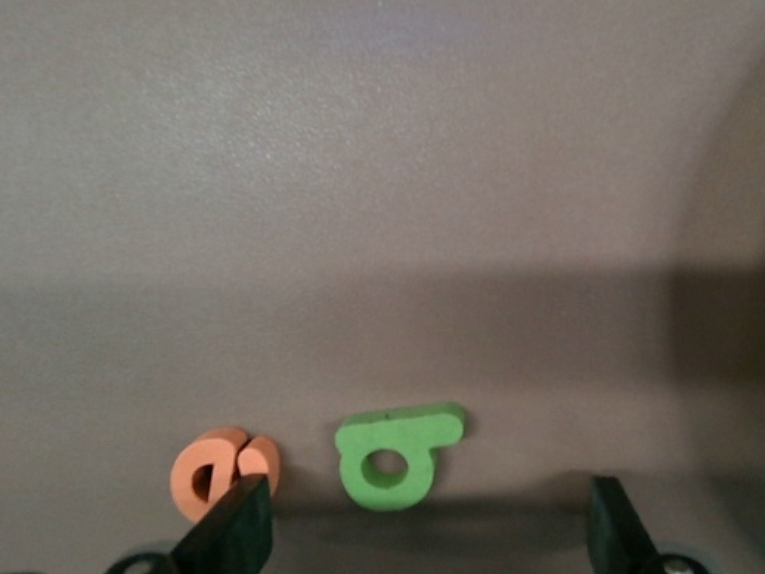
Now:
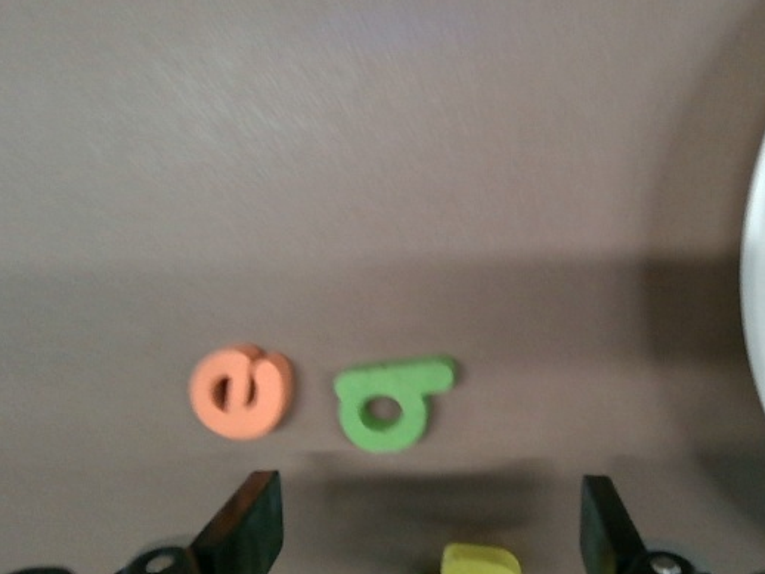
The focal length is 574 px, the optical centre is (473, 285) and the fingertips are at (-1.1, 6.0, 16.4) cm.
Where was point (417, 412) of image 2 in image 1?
[424, 467]
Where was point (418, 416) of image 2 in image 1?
[425, 472]
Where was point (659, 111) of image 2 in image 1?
[685, 135]
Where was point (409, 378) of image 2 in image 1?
[416, 430]
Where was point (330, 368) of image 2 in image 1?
[329, 419]
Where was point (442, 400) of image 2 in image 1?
[451, 454]
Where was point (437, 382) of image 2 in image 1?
[446, 435]
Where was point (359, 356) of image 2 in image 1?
[361, 406]
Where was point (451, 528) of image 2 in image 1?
out of view
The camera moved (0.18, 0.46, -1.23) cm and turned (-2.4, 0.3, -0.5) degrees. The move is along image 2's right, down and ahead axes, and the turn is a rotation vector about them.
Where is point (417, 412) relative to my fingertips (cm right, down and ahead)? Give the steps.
Match in image 1: (424, 467)
Lens distortion: small
Without the rotation = (424, 467) rotated by (2.4, -0.3, 0.5) degrees = (420, 441)
Disparity in y = 441 - 412 = 29 px
Pixels from centre = 441 - 285 = 156 px
Depth = (focal length × move down - pixels from centre × move ahead) / disparity = (574 × 0.46 - 156 × (-1.23)) / 29 = (264.04 - (-191.88)) / 29 = 455.92 / 29 = 15.7 cm
Right of the camera = (x - centre x) × depth / focal length = (417 - 473) × 15.7 / 574 = -1.5 cm
Down from the camera = (y - centre y) × depth / focal length = (412 - 285) × 15.7 / 574 = 3.5 cm
From the fingertips = (right, down, depth) - fingertips = (-1.5, 3.5, 15.7) - (-1.1, 6.0, 16.4) = (-0.4, -2.5, -0.7) cm
Would closing now pinch that exact spot? no
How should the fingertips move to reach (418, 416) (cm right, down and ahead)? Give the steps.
Match in image 1: (425, 472)
Lens distortion: small
Without the rotation = (425, 472) rotated by (2.4, -0.3, 0.5) degrees = (421, 445)
Disparity in y = 445 - 416 = 29 px
Pixels from centre = 445 - 285 = 160 px
Depth = (focal length × move down - pixels from centre × move ahead) / disparity = (574 × 0.46 - 160 × (-1.23)) / 29 = (264.04 - (-196.8)) / 29 = 460.84 / 29 = 15.9 cm
Right of the camera = (x - centre x) × depth / focal length = (418 - 473) × 15.9 / 574 = -1.5 cm
Down from the camera = (y - centre y) × depth / focal length = (416 - 285) × 15.9 / 574 = 3.6 cm
From the fingertips = (right, down, depth) - fingertips = (-1.5, 3.6, 15.9) - (-1.1, 6.0, 16.4) = (-0.4, -2.4, -0.5) cm
Would closing now pinch that exact spot? no
